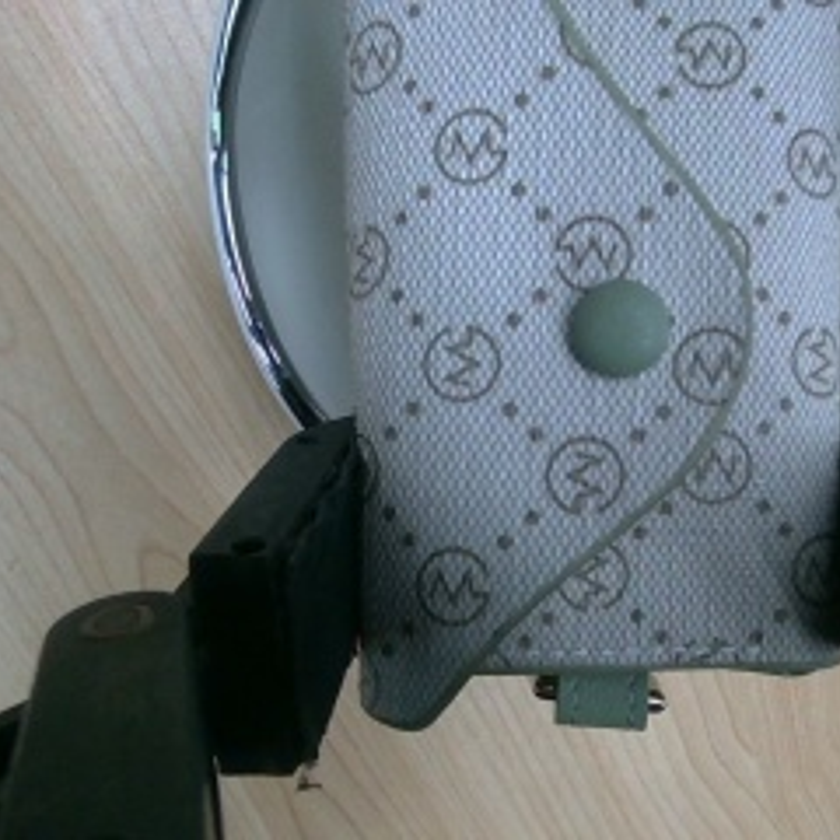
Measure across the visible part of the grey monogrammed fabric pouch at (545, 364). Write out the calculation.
Real size ≈ 5.1 cm
Edges: (355, 364), (838, 364)
Size in the image = 838 − 355 = 483 px
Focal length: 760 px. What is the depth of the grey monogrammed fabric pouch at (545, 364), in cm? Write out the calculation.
Depth = focal length × real size ÷ size in the image = 760 × 5.1 ÷ 483 = 8.0 cm
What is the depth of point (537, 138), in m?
0.075
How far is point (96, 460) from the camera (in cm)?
17.2
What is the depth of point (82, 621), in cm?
6.4
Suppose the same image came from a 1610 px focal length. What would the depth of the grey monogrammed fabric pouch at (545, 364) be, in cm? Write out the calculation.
Depth = focal length × real size ÷ size in the image = 1610 × 5.1 ÷ 483 = 17.0 cm
